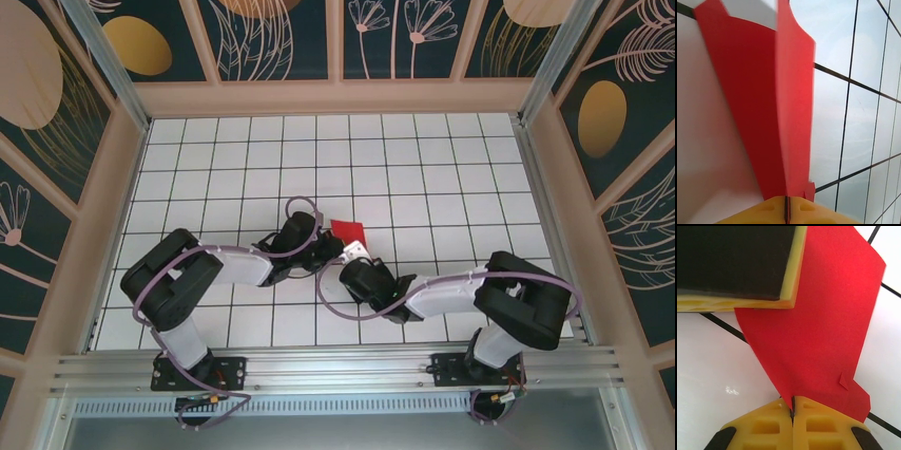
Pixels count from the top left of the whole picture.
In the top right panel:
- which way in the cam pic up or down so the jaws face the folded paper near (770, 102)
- Up.
